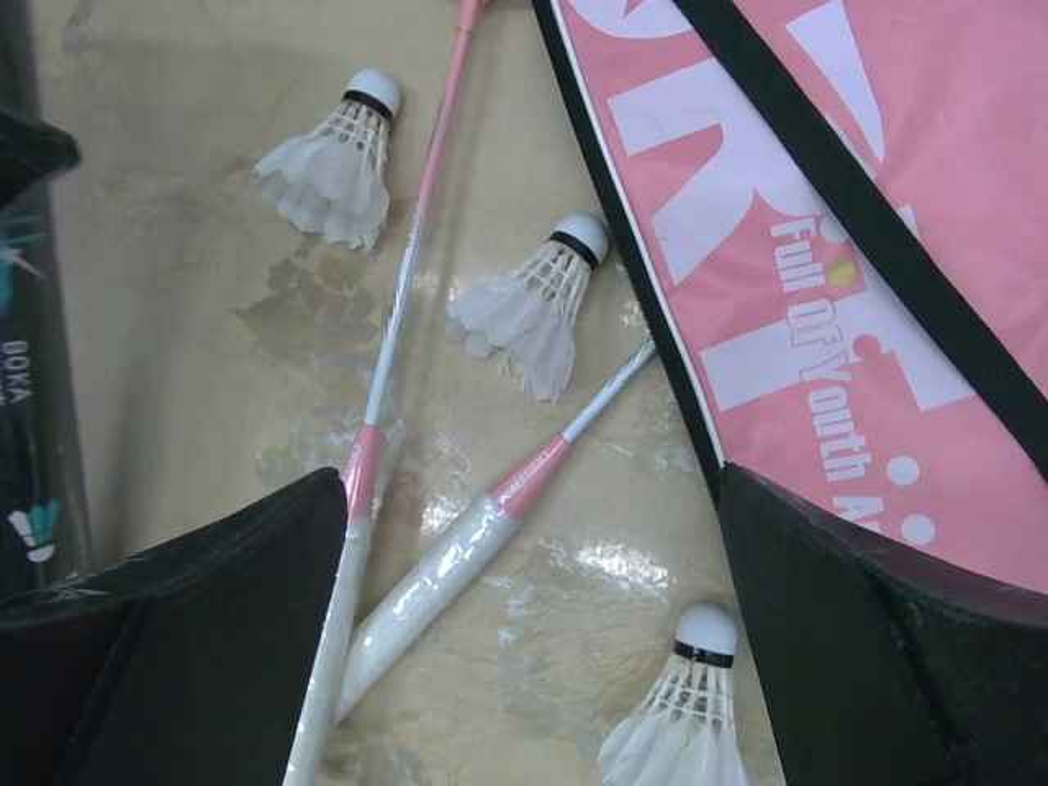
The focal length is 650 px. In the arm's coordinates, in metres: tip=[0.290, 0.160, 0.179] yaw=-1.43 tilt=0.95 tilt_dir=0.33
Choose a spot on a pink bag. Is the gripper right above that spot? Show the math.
Pink bag: at (813, 383)
Where the gripper would land: (622, 455)
Offset right in the image ~ 0.084 m
Offset up in the image ~ 0.031 m
Image right, in the arm's axes = (cos(yaw), sin(yaw)) = (cos(-1.43), sin(-1.43)) = (0.140, -0.990)
Image up, in the arm's axes = (-sin(yaw), cos(yaw)) = (0.990, 0.140)
Move = offset right * image right + offset up * image up = 0.084 * (0.140, -0.990) + 0.031 * (0.990, 0.140) = (0.042, -0.079) m
New position = tip + move = (0.290, 0.160) + (0.042, -0.079) = (0.332, 0.081) m
Length of the move = sqrt(0.042**2 + (-0.079)**2) = 0.089 m
Lined up (within 0.02 m)? 0.089 >= 0.02, so no
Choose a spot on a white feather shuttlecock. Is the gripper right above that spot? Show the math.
White feather shuttlecock: at (521, 311)
Where the gripper would land: (622, 455)
Offset right in the image ~ -0.034 m
Offset up in the image ~ 0.060 m
Image right, in the arm's axes = (cos(yaw), sin(yaw)) = (cos(-1.43), sin(-1.43)) = (0.140, -0.990)
Image up, in the arm's axes = (-sin(yaw), cos(yaw)) = (0.990, 0.140)
Move = offset right * image right + offset up * image up = -0.034 * (0.140, -0.990) + 0.060 * (0.990, 0.140) = (0.055, 0.042) m
New position = tip + move = (0.290, 0.160) + (0.055, 0.042) = (0.345, 0.202) m
Length of the move = sqrt(0.055**2 + 0.042**2) = 0.069 m
Lined up (within 0.02 m)? 0.069 >= 0.02, so no
